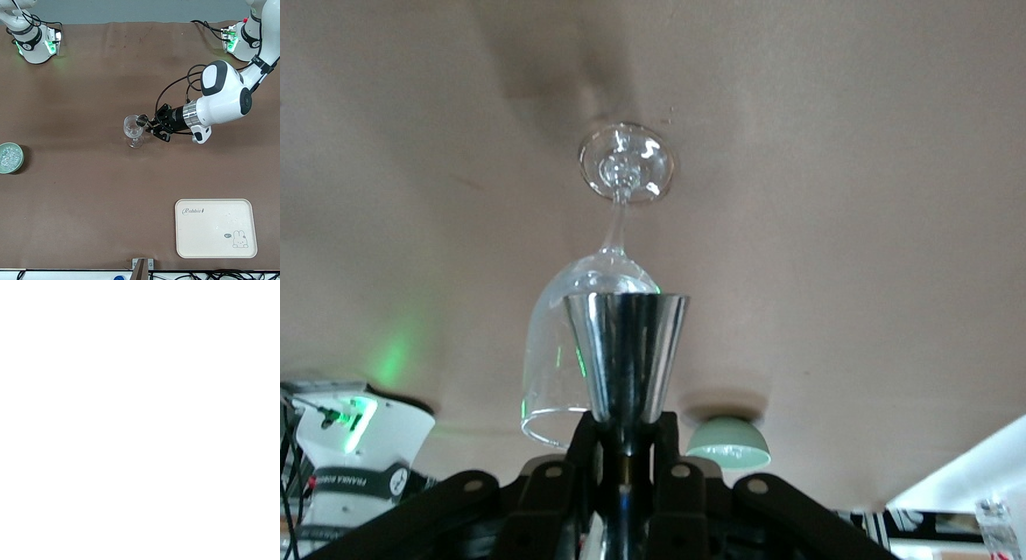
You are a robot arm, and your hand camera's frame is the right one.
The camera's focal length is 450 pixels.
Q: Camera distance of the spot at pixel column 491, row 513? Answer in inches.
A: 4.3 in.
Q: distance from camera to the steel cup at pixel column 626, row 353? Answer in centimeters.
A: 12.9 cm.
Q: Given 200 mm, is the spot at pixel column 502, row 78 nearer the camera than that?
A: No.
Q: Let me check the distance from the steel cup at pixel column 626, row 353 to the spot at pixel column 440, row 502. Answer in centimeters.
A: 5.8 cm.
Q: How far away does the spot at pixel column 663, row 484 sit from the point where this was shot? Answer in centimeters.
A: 11.3 cm.
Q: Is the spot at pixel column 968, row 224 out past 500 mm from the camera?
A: No.
